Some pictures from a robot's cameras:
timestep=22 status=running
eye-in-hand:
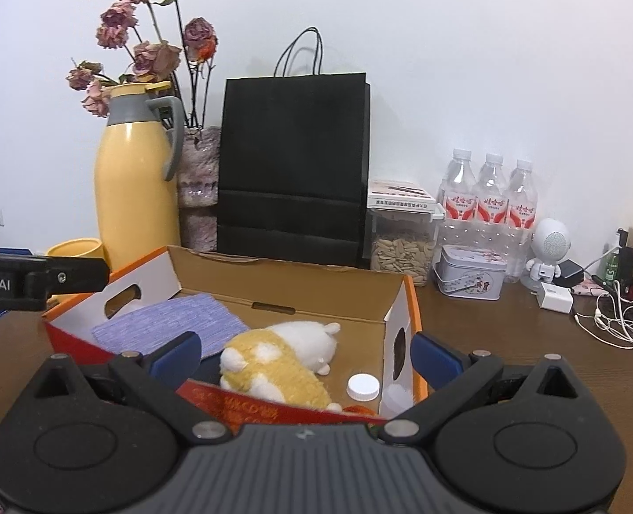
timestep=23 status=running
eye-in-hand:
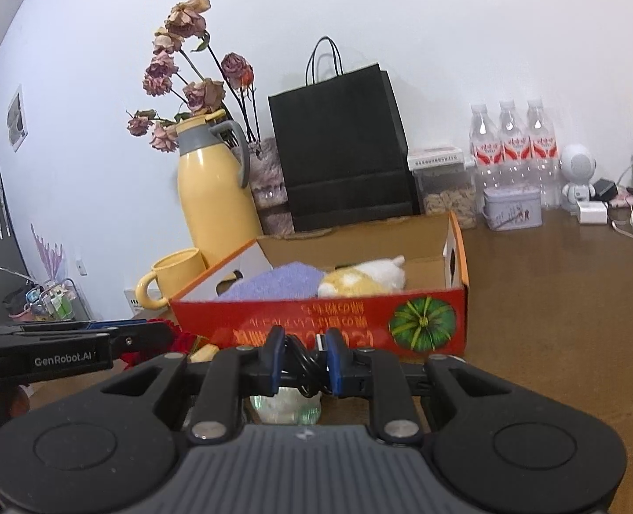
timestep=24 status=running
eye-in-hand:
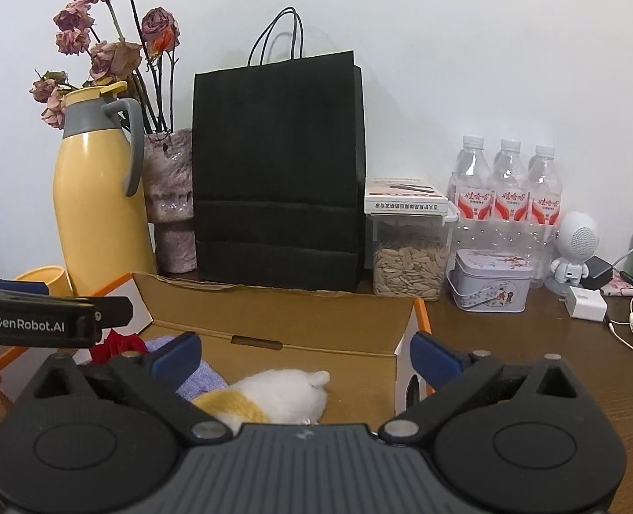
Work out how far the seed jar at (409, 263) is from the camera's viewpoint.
16.5 inches

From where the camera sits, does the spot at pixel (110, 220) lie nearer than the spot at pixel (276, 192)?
yes

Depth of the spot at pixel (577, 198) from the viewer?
16.8 inches

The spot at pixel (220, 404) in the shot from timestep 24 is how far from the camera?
7.3 inches

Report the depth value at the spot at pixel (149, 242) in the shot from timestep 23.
42.9 inches

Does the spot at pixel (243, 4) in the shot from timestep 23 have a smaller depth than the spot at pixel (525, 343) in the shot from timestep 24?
no

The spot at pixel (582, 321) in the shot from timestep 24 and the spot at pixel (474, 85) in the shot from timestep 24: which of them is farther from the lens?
the spot at pixel (474, 85) in the shot from timestep 24

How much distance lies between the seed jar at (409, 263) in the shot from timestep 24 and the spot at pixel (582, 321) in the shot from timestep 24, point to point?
10.9 inches

